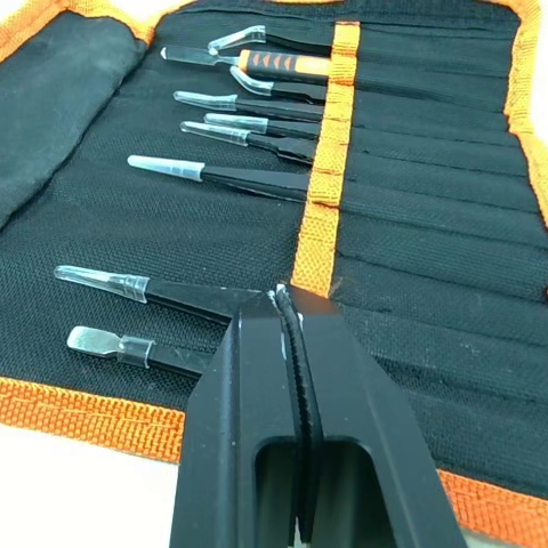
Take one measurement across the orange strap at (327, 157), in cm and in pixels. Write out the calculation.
Physical size ~ 1.0 cm
Endpoints: (315, 155), (345, 160)
Size in pixels = sqrt((345 - 315)**2 + (160 - 155)**2) = 30 px
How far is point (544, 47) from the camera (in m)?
0.191
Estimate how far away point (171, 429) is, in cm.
9.7
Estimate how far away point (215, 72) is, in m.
0.193
